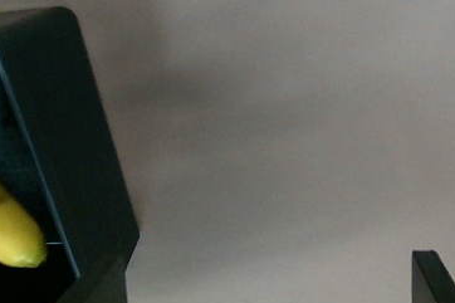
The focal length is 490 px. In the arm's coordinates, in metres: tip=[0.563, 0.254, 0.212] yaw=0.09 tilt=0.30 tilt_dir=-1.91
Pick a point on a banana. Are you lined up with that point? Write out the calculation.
Banana: pixel (3, 230)
Spot straight below the gripper: (318, 56)
Gap right in the image ≈ -0.226 m
Gap up in the image ≈ -0.115 m
Image right, in the arm's axes = (cos(yaw), sin(yaw)) = (cos(0.09), sin(0.09)) = (0.996, 0.090)
Image up, in the arm's axes = (-sin(yaw), cos(yaw)) = (-0.090, 0.996)
Move = gap right × image right + gap up × image up = -0.226 × (0.996, 0.090) + (-0.115) × (-0.090, 0.996) = (-0.215, -0.135) m
New position = tip + move = (0.563, 0.254) + (-0.215, -0.135) = (0.348, 0.119) m
Length of the move = √((-0.215)² + (-0.135)²) = 0.254 m
Lined up (within 0.02 m)? 0.254 ≥ 0.02, so no
